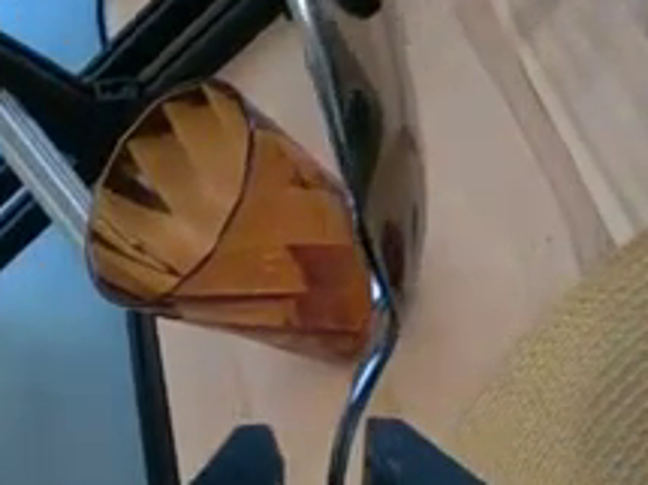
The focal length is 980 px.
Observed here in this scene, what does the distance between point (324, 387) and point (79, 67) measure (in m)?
0.325

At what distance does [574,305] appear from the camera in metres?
0.360

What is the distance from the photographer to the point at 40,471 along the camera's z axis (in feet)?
6.472

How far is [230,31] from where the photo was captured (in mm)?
551

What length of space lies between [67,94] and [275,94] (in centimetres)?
12.7

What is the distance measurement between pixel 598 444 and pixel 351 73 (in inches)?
11.17

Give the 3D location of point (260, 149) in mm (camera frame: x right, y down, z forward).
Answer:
(-24, -33, 351)

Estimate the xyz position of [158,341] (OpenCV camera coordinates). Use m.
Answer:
(-0.088, 0.053, 0.508)

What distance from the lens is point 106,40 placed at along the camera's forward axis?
0.655 meters

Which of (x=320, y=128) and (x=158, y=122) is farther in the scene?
(x=320, y=128)

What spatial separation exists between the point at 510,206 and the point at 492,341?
0.185ft

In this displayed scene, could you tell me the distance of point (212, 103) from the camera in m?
0.371

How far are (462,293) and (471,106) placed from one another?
8.6 centimetres

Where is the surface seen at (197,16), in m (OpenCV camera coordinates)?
(-0.076, -0.133, 0.580)

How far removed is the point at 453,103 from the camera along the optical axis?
1.430 ft

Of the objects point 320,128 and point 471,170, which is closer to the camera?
point 471,170

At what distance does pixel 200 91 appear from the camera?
0.372 metres

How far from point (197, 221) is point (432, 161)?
0.114 meters

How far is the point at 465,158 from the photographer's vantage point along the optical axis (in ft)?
1.379

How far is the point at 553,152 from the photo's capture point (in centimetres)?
39.2
